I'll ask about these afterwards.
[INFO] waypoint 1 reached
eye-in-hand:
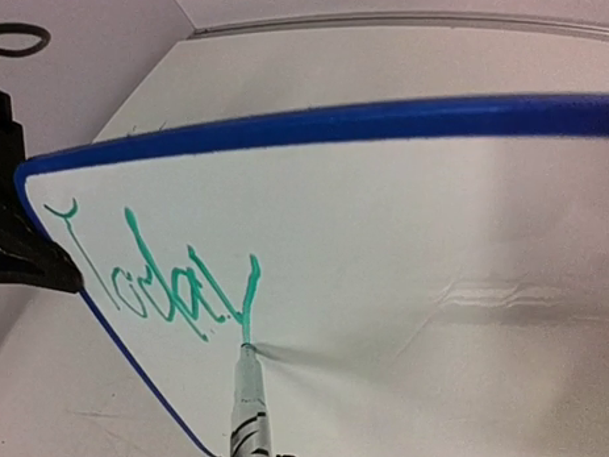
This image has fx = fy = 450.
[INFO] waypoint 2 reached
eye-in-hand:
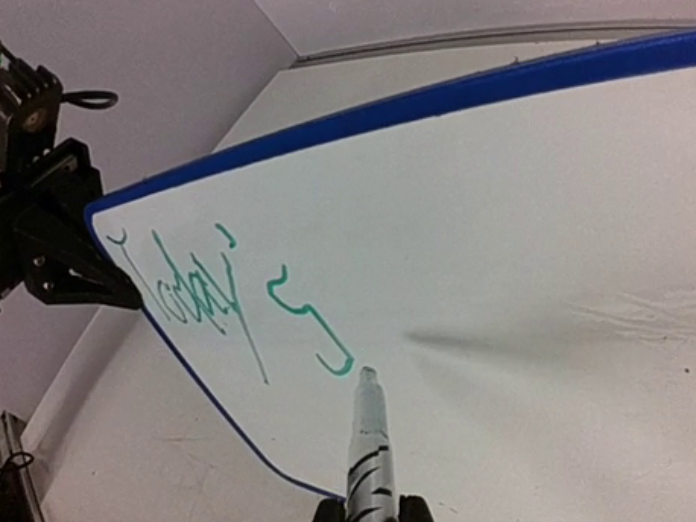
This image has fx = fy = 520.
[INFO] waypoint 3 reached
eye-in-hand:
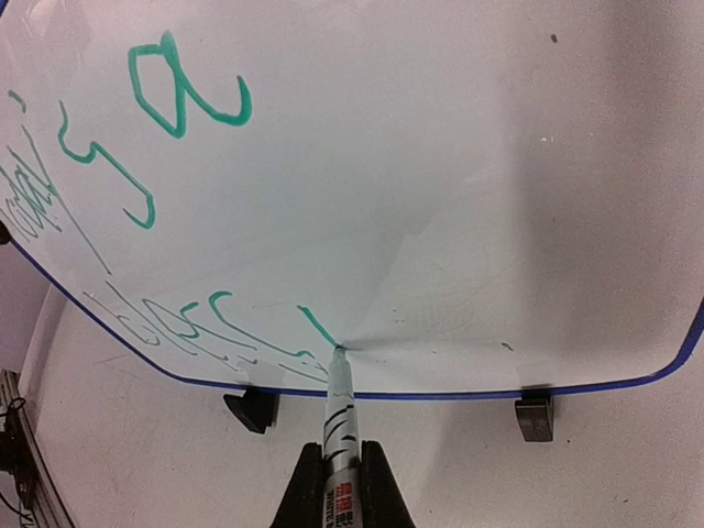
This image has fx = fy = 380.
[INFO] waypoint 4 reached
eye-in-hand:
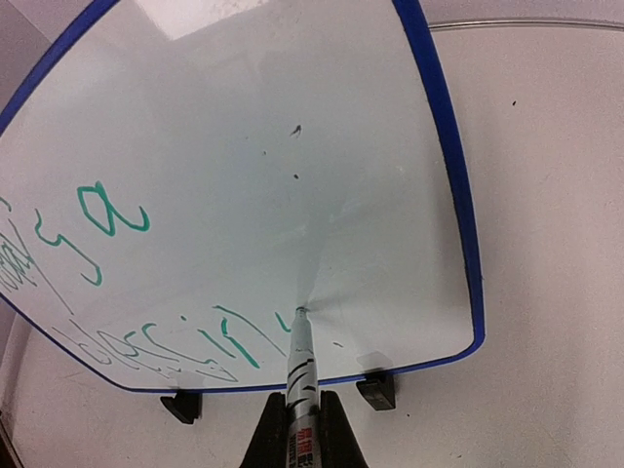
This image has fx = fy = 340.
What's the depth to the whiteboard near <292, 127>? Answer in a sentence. From the viewpoint of this photo, the whiteboard near <292, 127> is 89 mm away.
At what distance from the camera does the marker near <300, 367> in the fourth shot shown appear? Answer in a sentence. The depth of the marker near <300, 367> in the fourth shot shown is 106 mm.
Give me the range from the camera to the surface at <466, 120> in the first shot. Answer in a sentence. The surface at <466, 120> in the first shot appears at a camera distance of 70 mm.
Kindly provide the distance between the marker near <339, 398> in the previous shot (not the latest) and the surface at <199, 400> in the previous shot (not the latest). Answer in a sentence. Going straight from the marker near <339, 398> in the previous shot (not the latest) to the surface at <199, 400> in the previous shot (not the latest) covers 186 mm.
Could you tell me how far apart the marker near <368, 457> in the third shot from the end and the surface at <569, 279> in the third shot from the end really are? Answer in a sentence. In the real scene, the marker near <368, 457> in the third shot from the end and the surface at <569, 279> in the third shot from the end are separated by 61 mm, point to point.
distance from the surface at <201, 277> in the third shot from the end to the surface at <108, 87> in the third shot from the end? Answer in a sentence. A straight line from the surface at <201, 277> in the third shot from the end to the surface at <108, 87> in the third shot from the end would be 604 mm long.
